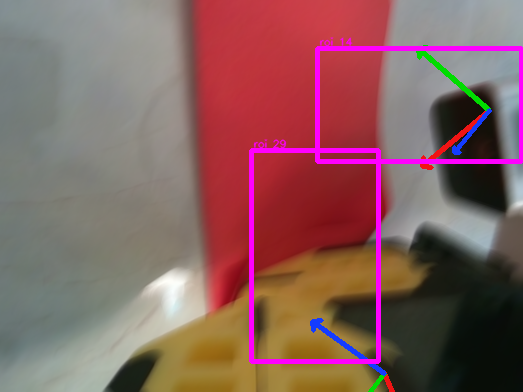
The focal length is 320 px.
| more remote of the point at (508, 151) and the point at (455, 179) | the point at (455, 179) |
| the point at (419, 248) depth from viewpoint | 15.4 cm |
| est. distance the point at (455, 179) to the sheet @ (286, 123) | 7.0 cm |
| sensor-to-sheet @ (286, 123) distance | 11.4 cm |
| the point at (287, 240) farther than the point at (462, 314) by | 3.9 cm |
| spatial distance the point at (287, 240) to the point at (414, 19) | 11.7 cm |
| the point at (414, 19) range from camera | 14.6 cm |
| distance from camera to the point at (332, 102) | 12.6 cm |
